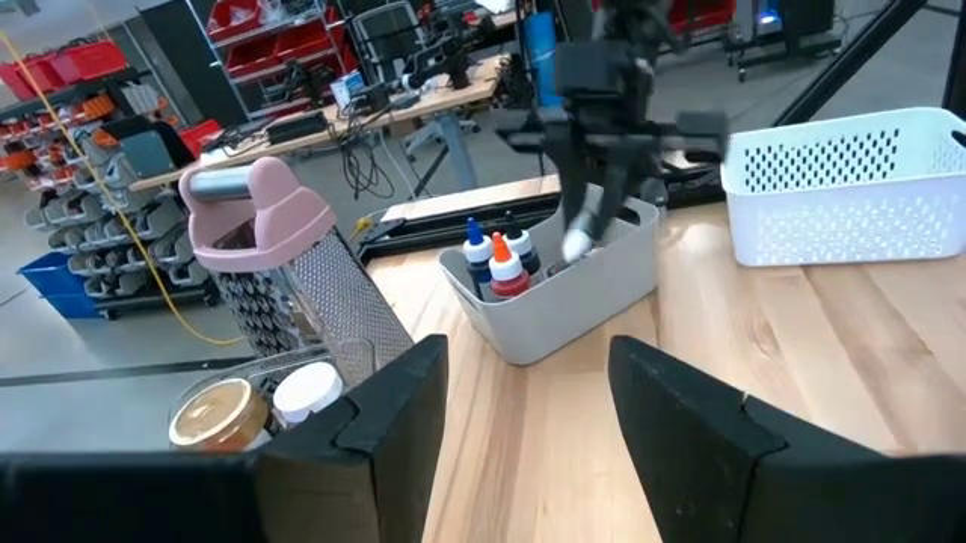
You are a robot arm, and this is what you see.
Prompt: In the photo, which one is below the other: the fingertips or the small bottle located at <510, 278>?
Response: The fingertips.

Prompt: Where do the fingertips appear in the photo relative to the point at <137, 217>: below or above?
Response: Below.

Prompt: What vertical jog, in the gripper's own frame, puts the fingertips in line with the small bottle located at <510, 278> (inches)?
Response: 4 inches down.

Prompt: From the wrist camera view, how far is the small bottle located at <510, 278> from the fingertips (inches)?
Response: Approx. 12 inches.

